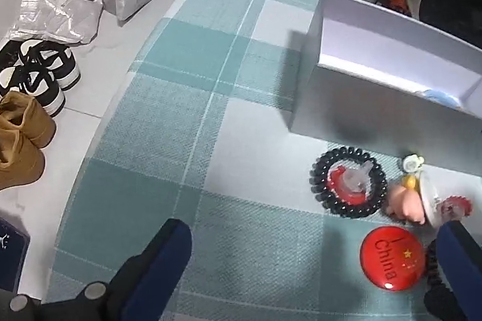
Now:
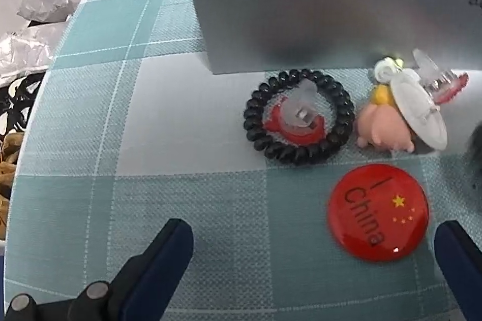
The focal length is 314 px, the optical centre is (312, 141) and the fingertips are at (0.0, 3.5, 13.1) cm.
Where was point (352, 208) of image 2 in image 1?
[378, 252]
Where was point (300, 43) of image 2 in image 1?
[359, 130]
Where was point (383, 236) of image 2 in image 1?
[395, 274]
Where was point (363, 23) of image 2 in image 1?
[405, 128]
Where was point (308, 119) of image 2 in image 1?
[361, 188]
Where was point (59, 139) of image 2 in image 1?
[144, 141]
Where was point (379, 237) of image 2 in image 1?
[393, 275]
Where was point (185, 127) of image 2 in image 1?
[265, 167]
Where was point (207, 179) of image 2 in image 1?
[281, 211]
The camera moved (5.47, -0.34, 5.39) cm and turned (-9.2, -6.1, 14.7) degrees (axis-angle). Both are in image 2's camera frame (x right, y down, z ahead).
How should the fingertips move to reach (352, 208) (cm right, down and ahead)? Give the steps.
In image 1: (378, 252)
Lens distortion: too large to triangulate
Depth by eye ≈ 12.5 cm
Right of the camera = (x - centre x) * depth / focal length = (352 - 312) * 12.5 / 314 = 1.6 cm
Down from the camera = (y - centre y) * depth / focal length = (208 - 141) * 12.5 / 314 = 2.7 cm
Offset = (right, down, depth) - fingertips = (1.6, 2.7, 12.5) - (0.0, 3.5, 13.1) = (1.6, -0.8, -0.6) cm
If I closed now, would that point be between the fingertips? yes
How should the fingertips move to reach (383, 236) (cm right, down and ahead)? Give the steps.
In image 1: (395, 274)
Lens distortion: too large to triangulate
Depth by eye ≈ 11.9 cm
Right of the camera ≈ 2.8 cm
Down from the camera ≈ 3.8 cm
Offset = (right, down, depth) - fingertips = (2.8, 3.8, 11.9) - (0.0, 3.5, 13.1) = (2.8, 0.3, -1.2) cm
If I closed now, would that point be between the fingertips? maybe
